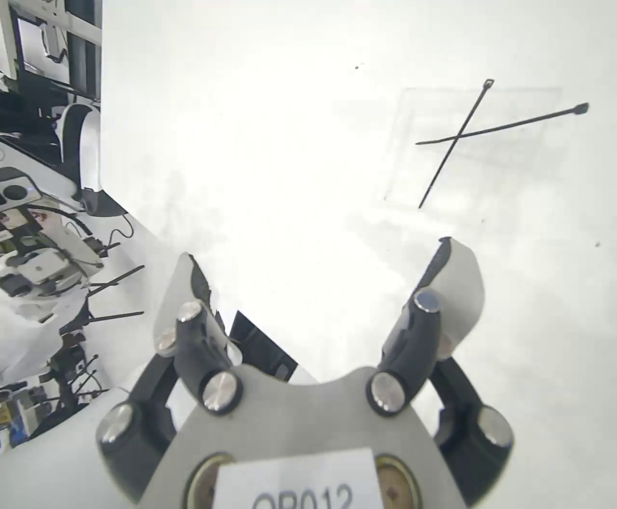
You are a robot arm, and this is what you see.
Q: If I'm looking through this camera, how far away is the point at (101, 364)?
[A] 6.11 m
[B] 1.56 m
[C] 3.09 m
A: [C] 3.09 m
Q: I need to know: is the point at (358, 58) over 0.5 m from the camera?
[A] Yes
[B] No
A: [B] No
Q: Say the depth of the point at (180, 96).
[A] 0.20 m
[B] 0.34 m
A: [B] 0.34 m
